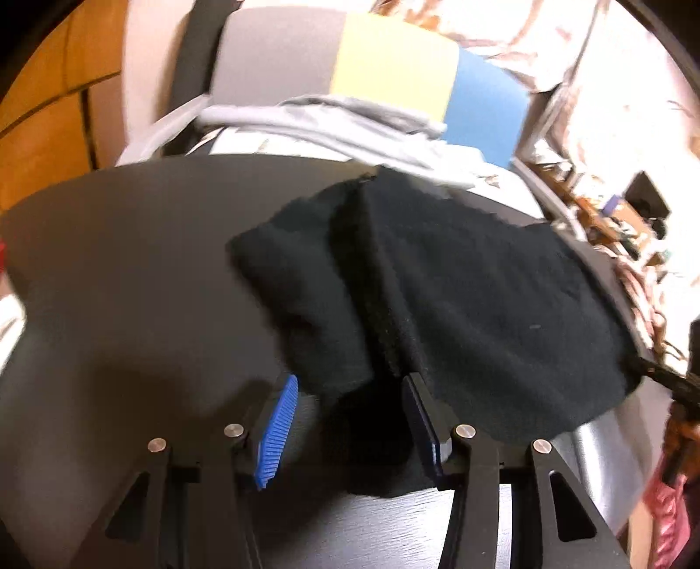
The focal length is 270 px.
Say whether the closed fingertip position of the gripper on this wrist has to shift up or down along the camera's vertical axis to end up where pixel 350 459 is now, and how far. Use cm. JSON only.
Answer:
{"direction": "down", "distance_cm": 3.9}

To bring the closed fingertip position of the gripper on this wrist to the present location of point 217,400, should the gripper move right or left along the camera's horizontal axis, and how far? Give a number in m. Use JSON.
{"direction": "left", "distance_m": 0.071}

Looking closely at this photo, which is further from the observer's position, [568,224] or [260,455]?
[568,224]

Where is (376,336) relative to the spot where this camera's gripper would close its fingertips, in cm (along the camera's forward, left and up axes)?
(0.7, -1.5, 1.9)

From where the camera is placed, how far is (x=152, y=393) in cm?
12.0

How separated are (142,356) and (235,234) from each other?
4.92 inches

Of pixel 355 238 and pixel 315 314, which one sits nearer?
pixel 315 314

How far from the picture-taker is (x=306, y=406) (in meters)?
0.128

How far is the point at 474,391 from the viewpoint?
135mm

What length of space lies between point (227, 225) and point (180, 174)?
136mm

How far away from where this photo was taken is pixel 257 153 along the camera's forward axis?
31.3 cm

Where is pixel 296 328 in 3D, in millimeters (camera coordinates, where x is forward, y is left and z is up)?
(145, 28, -12)

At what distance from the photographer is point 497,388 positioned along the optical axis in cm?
13.5

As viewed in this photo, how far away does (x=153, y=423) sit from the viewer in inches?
4.35

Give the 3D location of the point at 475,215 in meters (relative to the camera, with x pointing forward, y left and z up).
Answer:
(0.255, -0.136, 0.097)

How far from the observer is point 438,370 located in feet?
0.464

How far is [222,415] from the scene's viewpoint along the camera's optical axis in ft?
0.413

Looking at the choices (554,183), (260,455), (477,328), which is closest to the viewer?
(260,455)

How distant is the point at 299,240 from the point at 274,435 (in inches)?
5.40

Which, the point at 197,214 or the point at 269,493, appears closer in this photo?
the point at 269,493

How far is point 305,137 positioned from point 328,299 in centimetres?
56.5

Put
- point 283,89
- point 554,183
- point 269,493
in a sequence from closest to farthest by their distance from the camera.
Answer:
point 269,493 < point 283,89 < point 554,183

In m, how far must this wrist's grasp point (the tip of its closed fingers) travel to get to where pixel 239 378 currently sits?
0.062

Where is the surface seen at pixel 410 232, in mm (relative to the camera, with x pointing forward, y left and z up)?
(196, -47, 56)

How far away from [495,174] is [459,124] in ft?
0.739

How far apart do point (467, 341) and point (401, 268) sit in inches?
2.39

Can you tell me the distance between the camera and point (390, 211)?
0.207 m
